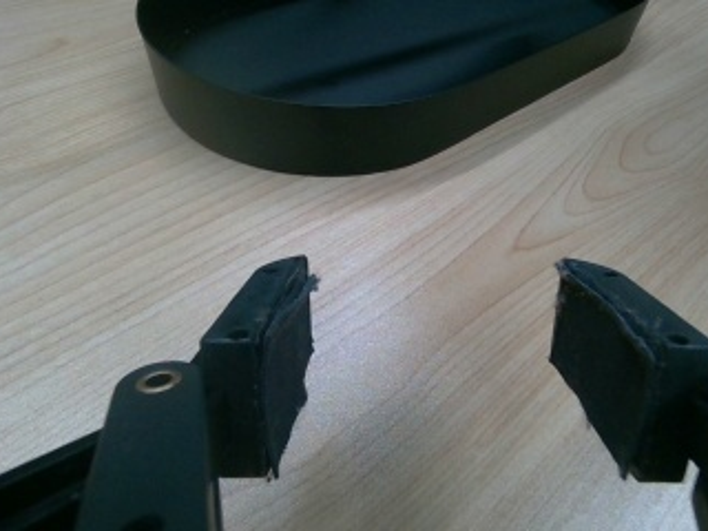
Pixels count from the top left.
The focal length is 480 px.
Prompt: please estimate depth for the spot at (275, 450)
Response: 7.8 centimeters

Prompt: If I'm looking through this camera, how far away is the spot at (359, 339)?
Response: 14.2 centimeters

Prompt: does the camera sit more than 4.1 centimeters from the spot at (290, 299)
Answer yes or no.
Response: yes

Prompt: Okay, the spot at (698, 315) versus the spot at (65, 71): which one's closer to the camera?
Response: the spot at (698, 315)

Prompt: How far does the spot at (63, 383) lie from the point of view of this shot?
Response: 12.9 centimeters

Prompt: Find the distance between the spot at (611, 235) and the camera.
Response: 17.4 centimeters

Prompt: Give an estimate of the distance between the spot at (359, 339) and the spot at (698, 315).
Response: 11.4 centimeters

